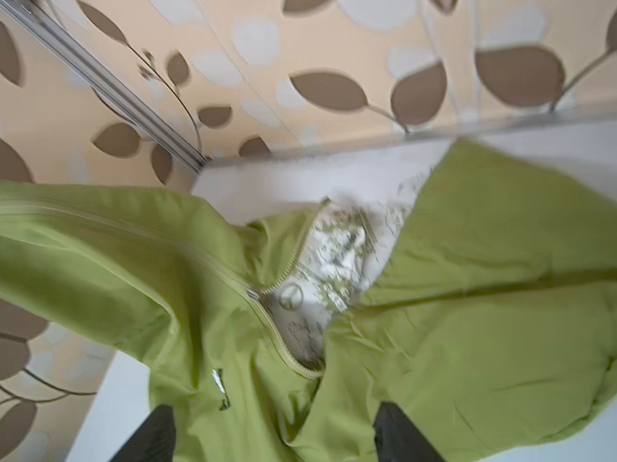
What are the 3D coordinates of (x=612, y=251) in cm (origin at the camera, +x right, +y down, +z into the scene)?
(23.7, 1.6, 27.8)

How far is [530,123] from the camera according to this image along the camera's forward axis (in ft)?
1.30

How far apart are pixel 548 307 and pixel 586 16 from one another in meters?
0.25

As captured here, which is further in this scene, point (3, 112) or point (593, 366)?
point (3, 112)

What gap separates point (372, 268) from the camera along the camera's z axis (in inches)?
15.76

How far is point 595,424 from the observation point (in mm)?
252

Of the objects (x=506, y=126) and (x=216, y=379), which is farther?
(x=506, y=126)

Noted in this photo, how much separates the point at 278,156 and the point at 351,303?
0.34 m

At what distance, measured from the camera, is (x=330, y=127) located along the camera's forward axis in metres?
0.53

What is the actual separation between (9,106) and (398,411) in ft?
2.36

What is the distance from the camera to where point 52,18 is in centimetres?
51.7

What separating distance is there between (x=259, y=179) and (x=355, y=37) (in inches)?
11.30

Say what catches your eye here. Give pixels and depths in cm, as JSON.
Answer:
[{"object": "hood", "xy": [500, 309], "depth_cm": 27.2}, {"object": "zipper slider", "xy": [253, 293], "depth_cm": 35.8}]

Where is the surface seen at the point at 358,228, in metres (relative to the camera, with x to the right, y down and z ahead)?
(0.058, -0.002, 0.390)

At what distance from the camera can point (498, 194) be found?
348 millimetres

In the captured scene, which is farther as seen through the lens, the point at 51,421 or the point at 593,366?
the point at 51,421

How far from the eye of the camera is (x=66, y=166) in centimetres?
57.0

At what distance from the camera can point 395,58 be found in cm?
39.8
